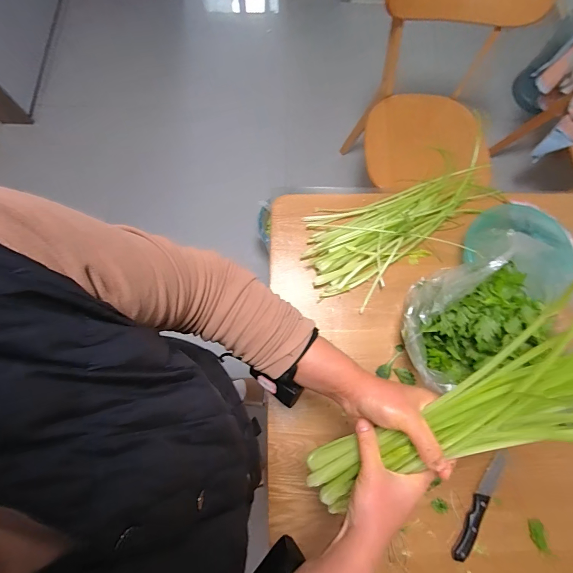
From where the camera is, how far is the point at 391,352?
639mm

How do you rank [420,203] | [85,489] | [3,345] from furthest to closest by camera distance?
[420,203]
[85,489]
[3,345]

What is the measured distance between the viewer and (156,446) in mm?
225

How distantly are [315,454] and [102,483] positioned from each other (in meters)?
0.279

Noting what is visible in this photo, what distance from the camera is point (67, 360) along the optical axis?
181 millimetres

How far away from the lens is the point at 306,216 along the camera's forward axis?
0.706 metres

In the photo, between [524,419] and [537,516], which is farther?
[537,516]

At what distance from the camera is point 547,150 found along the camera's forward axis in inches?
46.78

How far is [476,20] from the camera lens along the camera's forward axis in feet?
3.207

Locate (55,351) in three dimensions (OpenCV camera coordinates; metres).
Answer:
(-0.122, 0.034, 0.175)

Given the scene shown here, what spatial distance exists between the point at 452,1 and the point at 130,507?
1312 millimetres

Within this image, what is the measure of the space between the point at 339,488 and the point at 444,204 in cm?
58.4

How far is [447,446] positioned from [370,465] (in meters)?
0.080

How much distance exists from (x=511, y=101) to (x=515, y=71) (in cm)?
14.9

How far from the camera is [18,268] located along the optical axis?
0.166 meters

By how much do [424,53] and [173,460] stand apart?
1342mm

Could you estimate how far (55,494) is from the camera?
0.534 ft

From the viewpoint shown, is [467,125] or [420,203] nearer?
[420,203]

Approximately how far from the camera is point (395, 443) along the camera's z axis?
0.352 metres

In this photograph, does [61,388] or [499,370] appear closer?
[61,388]

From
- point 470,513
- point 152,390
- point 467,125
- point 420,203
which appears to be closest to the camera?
point 152,390

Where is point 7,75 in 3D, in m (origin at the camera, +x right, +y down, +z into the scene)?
(-1.203, -0.910, 1.436)

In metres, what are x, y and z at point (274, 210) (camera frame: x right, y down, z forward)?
(-0.026, -0.165, 0.719)
